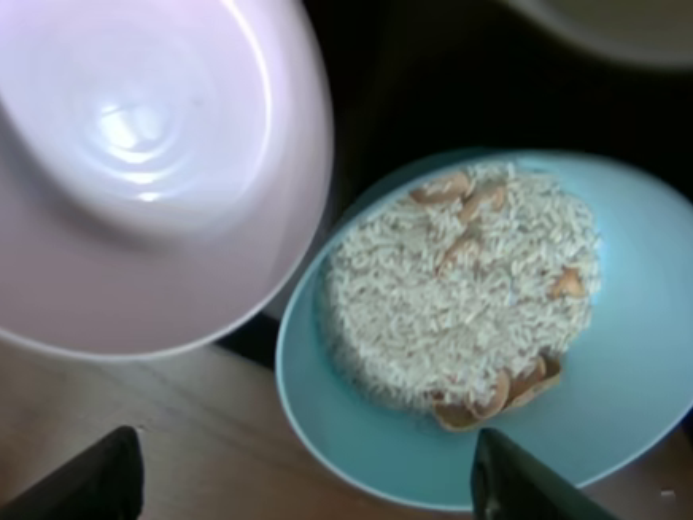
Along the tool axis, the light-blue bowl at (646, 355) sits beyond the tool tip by 0.068 m.
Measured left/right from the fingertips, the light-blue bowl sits 0.110 m to the right.
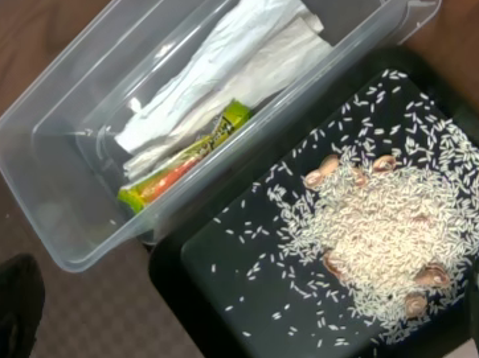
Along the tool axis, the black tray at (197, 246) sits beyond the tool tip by 0.232 m.
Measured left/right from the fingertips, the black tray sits 0.046 m to the left.
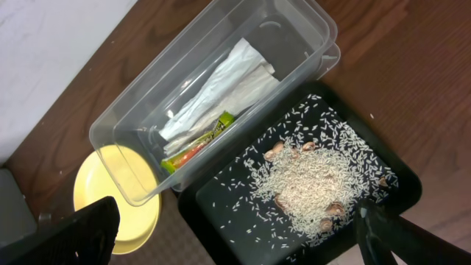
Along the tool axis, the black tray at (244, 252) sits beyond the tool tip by 0.177 m.
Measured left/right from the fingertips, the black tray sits 0.016 m to the right.
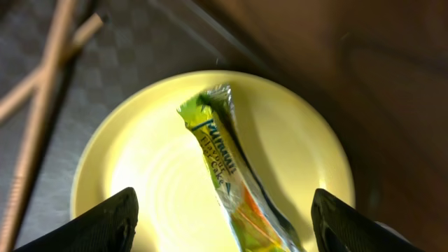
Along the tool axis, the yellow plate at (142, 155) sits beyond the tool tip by 0.065 m.
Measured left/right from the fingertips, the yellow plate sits 0.057 m to the left.
